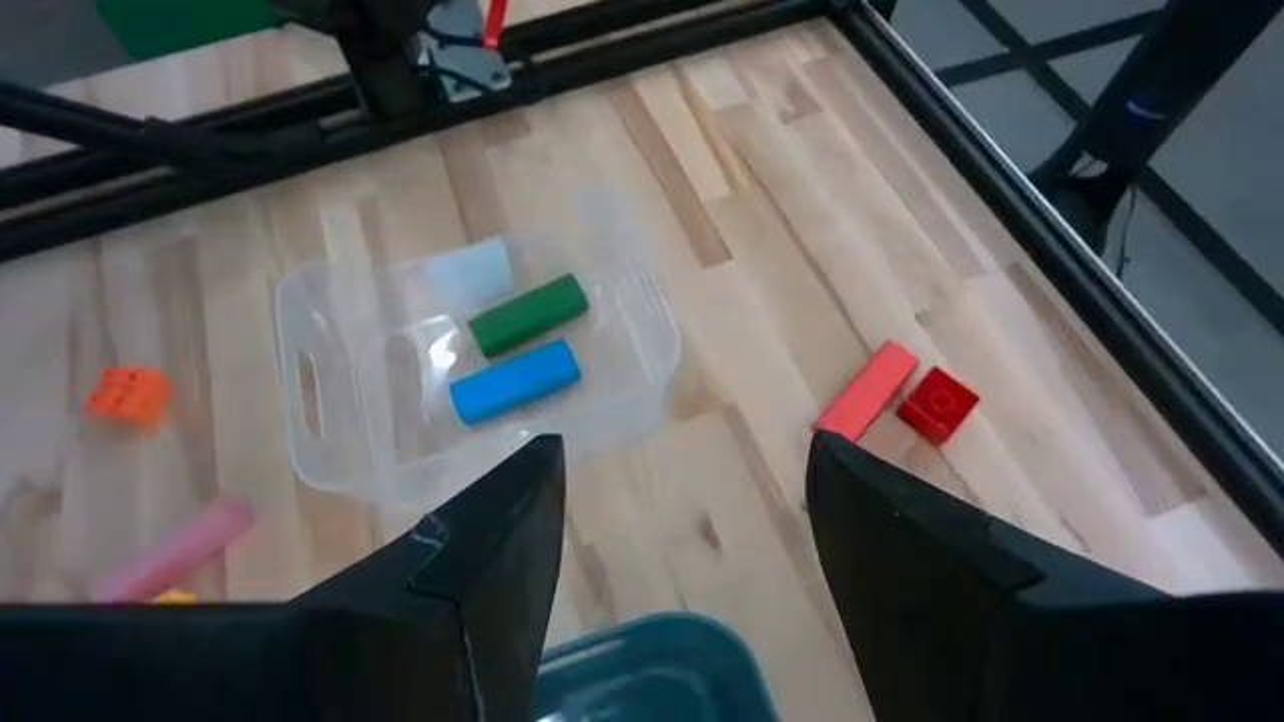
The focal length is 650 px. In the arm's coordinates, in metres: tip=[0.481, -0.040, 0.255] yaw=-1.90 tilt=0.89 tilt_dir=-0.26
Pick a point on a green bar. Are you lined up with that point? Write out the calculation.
Green bar: pixel (528, 313)
Spot straight below the gripper: (698, 625)
Error right in the image: about -0.099 m
Error up in the image: about 0.190 m
Image right, in the arm's axes = (cos(yaw), sin(yaw)) = (cos(-1.90), sin(-1.90)) = (-0.323, -0.946)
Image up, in the arm's axes = (-sin(yaw), cos(yaw)) = (0.946, -0.323)
Move = error right * image right + error up * image up = -0.099 * (-0.323, -0.946) + 0.190 * (0.946, -0.323) = (0.212, 0.032) m
Target = tip + move = (0.481, -0.040) + (0.212, 0.032) = (0.693, -0.008) m
Distance to move = sqrt(0.212^2 + 0.032^2) = 0.214 m
Lined up (within 0.02 m)? 0.214 >= 0.02, so no
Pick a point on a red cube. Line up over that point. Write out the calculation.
Red cube: pixel (937, 406)
Spot straight below the gripper: (698, 625)
Error right in the image: about 0.141 m
Error up in the image: about 0.123 m
Image right, in the arm's axes = (cos(yaw), sin(yaw)) = (cos(-1.90), sin(-1.90)) = (-0.323, -0.946)
Image up, in the arm's axes = (-sin(yaw), cos(yaw)) = (0.946, -0.323)
Move = error right * image right + error up * image up = 0.141 * (-0.323, -0.946) + 0.123 * (0.946, -0.323) = (0.071, -0.173) m
Target = tip + move = (0.481, -0.040) + (0.071, -0.173) = (0.552, -0.213) m
Distance to move = sqrt(0.071^2 + (-0.173)^2) = 0.187 m
Already lined up (within 0.02 m)? 0.187 >= 0.02, so no
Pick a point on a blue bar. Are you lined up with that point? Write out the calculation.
Blue bar: pixel (514, 380)
Spot straight below the gripper: (698, 625)
Error right in the image: about -0.104 m
Error up in the image: about 0.145 m
Image right, in the arm's axes = (cos(yaw), sin(yaw)) = (cos(-1.90), sin(-1.90)) = (-0.323, -0.946)
Image up, in the arm's axes = (-sin(yaw), cos(yaw)) = (0.946, -0.323)
Move = error right * image right + error up * image up = -0.104 * (-0.323, -0.946) + 0.145 * (0.946, -0.323) = (0.171, 0.052) m
Target = tip + move = (0.481, -0.040) + (0.171, 0.052) = (0.652, 0.012) m
Distance to move = sqrt(0.171^2 + 0.052^2) = 0.179 m
Lined up (within 0.02 m)? 0.179 >= 0.02, so no
